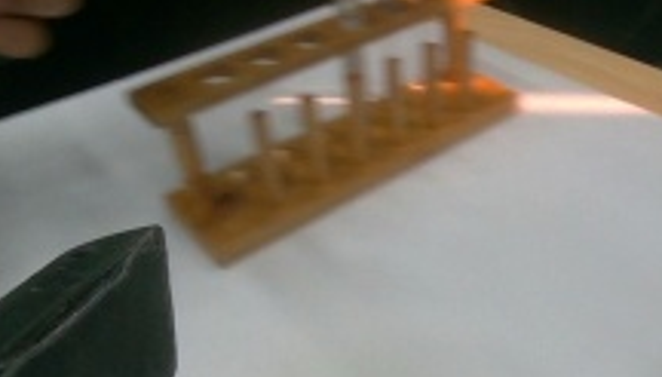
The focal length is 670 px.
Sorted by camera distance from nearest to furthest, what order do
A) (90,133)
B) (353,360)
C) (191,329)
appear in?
(353,360) → (191,329) → (90,133)

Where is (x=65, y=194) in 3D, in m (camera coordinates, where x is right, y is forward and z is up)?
(-0.166, 0.449, -0.005)

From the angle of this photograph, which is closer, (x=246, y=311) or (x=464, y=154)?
(x=246, y=311)

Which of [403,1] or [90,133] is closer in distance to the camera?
[403,1]

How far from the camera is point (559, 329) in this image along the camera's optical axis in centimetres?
30.5

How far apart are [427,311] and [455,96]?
180mm

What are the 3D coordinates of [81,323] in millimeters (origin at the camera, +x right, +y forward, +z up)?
(-25, 72, -14)

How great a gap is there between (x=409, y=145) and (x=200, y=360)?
18.3 centimetres

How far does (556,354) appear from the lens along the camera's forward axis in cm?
29.4

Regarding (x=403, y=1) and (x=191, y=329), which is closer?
(x=191, y=329)

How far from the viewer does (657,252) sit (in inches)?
13.25

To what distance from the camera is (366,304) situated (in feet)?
1.10

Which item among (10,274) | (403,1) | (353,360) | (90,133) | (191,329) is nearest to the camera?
(353,360)

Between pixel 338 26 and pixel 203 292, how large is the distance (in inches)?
6.85

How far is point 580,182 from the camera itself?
393 millimetres

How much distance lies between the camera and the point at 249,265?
372 mm

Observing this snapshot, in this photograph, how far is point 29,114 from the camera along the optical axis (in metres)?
0.54

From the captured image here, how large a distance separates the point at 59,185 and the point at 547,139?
0.32m

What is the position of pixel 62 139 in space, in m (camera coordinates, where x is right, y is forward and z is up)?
(-0.189, 0.507, 0.034)

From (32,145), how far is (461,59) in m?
0.31

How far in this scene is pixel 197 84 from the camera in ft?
1.20

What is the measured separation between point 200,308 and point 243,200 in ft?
0.24

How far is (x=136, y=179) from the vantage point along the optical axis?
455 mm
